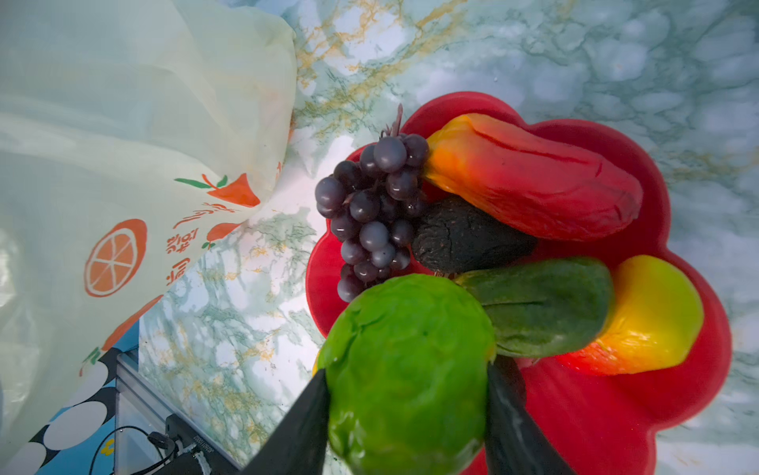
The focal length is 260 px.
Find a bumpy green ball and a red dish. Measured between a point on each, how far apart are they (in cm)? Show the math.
Bumpy green ball: pixel (407, 353), depth ≈ 8.0 cm
Red dish: pixel (599, 416), depth ≈ 15.8 cm
Offset across the image ≈ 13.5 cm
Depth offset = 15.8 − 8.0 = 7.8 cm
Total distance = √(offset across the image² + depth offset²) = √(13.5² + 7.8²) = 15.6 cm
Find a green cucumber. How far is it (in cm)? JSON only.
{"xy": [546, 302], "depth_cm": 12.7}
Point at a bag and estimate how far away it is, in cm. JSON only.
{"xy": [106, 215], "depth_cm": 16.0}
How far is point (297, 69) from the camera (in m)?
0.285
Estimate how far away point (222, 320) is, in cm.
37.4
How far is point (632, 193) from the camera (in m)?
0.111
